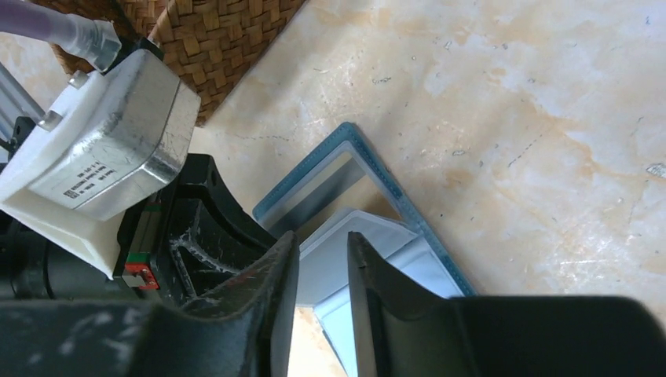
pixel (x=317, y=16) behind pixel (x=594, y=78) (depth): 59 mm.
pixel (x=405, y=168) observed depth: 202 mm.
pixel (x=316, y=144) camera range: 228 mm.
sensor-to-pixel (x=96, y=313) distance: 33 mm.
lens-to-pixel (x=620, y=232) distance: 159 mm.
estimated 3D distance, pixel (x=405, y=168) to pixel (x=620, y=232): 108 mm.
direct distance pixel (x=594, y=78)–pixel (x=317, y=16): 157 mm.
